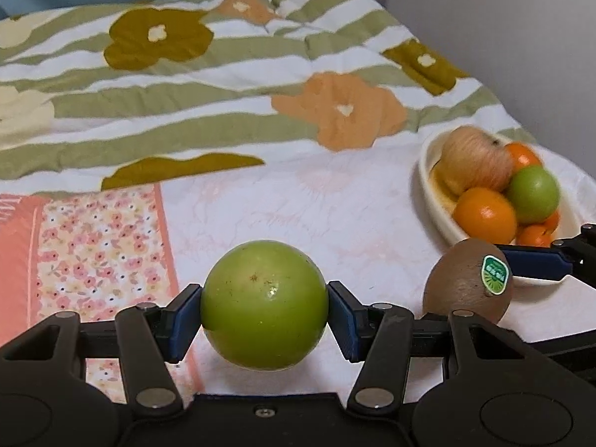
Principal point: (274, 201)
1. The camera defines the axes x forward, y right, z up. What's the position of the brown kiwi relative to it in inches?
(6.3, 3.6, -1.4)
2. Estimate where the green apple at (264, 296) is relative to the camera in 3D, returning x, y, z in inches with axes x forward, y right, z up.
(5.1, 0.0, -1.2)
